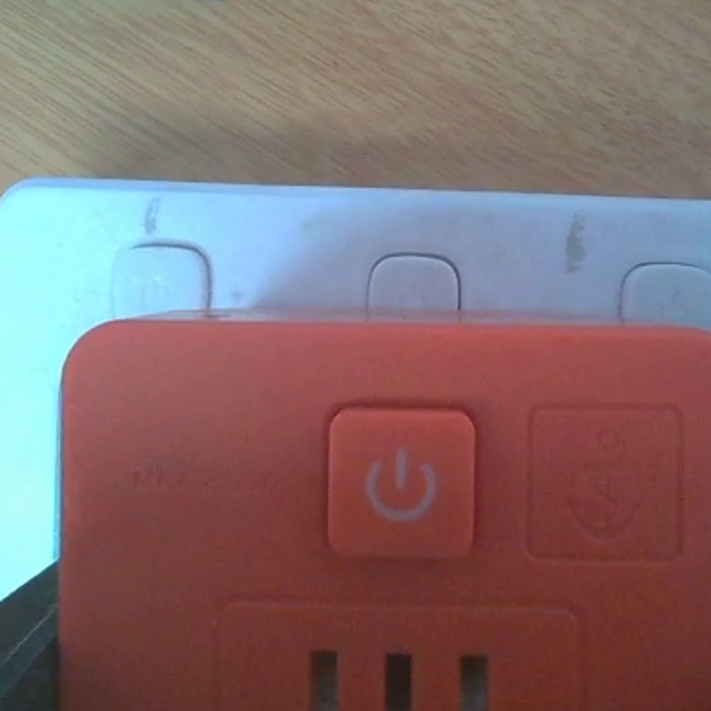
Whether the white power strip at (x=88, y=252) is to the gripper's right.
No
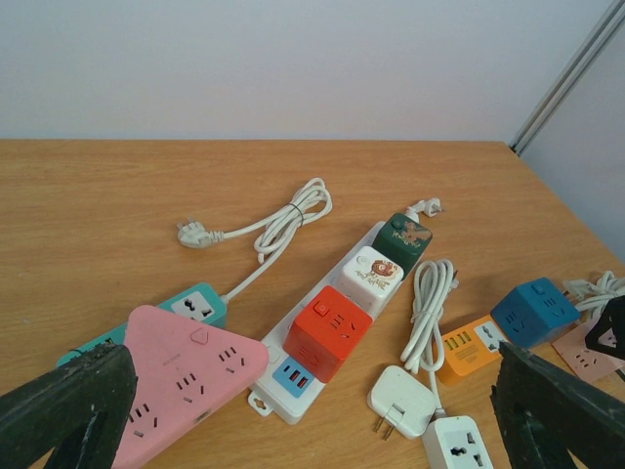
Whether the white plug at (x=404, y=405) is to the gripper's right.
Yes
